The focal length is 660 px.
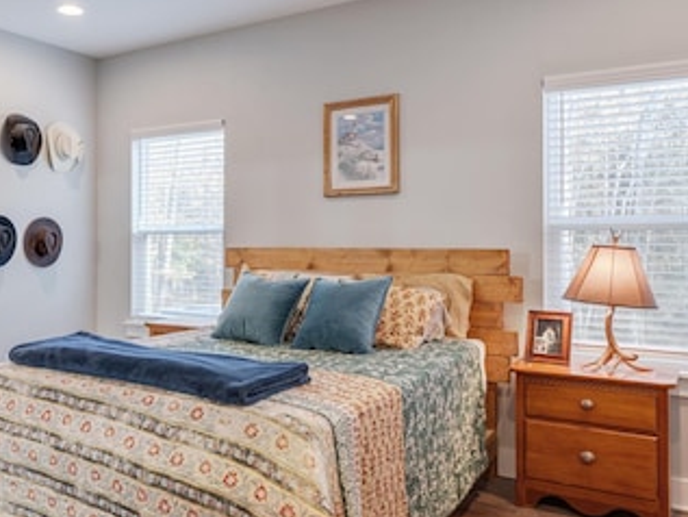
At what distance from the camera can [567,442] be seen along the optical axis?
3.17 metres

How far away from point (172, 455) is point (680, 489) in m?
2.58

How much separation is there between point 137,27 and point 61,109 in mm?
925

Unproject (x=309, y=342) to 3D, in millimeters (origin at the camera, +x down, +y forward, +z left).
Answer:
(398, 3152, 183)

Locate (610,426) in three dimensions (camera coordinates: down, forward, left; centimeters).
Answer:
(73, 310, -113)

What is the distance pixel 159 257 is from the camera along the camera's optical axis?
4793 mm

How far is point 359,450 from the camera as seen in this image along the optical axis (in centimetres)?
209

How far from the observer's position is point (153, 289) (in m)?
4.82

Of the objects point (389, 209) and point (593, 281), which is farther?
point (389, 209)

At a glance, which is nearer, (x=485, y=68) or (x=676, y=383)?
(x=676, y=383)

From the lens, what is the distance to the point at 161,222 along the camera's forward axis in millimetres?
4786

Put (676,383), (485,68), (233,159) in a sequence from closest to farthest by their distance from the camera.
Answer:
(676,383) → (485,68) → (233,159)

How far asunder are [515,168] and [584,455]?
1.46 m

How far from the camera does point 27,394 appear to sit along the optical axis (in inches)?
86.6

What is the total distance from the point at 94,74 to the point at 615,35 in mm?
3619

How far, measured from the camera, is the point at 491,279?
3.67 meters

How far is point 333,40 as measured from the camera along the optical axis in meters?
4.14

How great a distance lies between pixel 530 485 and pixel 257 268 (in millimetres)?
2037

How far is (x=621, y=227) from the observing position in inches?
137

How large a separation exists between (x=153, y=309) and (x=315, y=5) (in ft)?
8.04

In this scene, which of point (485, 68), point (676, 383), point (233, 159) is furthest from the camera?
point (233, 159)

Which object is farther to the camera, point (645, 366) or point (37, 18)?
point (37, 18)

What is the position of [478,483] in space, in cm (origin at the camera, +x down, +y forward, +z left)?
(113, 346, -64)
